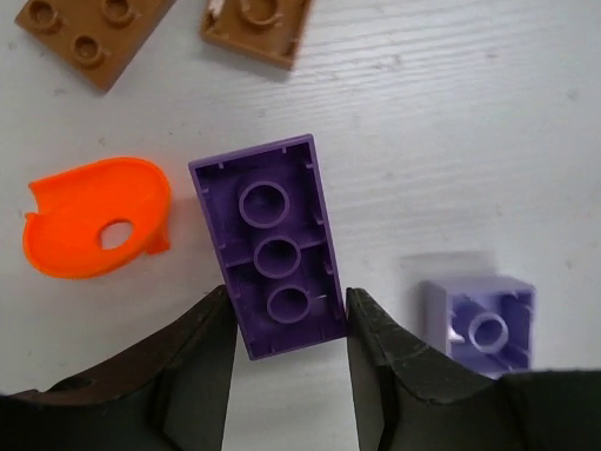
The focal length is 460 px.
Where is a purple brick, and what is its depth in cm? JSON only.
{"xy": [261, 192], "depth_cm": 12.8}
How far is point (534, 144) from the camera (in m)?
0.171
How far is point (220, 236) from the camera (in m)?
0.128
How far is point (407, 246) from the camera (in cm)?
17.2
